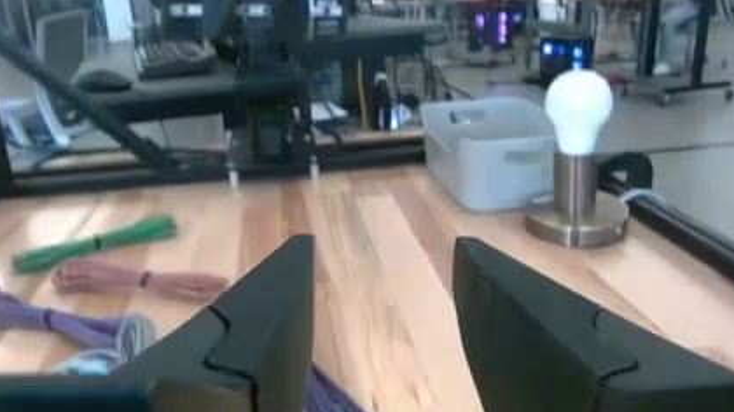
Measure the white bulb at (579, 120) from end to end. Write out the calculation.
True size ≈ 7.8 cm
Edge pixels: (579, 70), (579, 154)
Size in the image = 154 − 70 = 84 px
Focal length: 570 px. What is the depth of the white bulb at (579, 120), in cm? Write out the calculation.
Distance = focal length × true size / size in the image = 570 × 7.8 / 84 = 52.9 cm
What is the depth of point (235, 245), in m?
0.573
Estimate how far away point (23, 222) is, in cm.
65.9
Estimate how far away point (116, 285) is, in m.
0.498
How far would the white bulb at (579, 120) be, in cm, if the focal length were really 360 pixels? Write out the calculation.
Distance = focal length × true size / size in the image = 360 × 7.8 / 84 = 33.4 cm
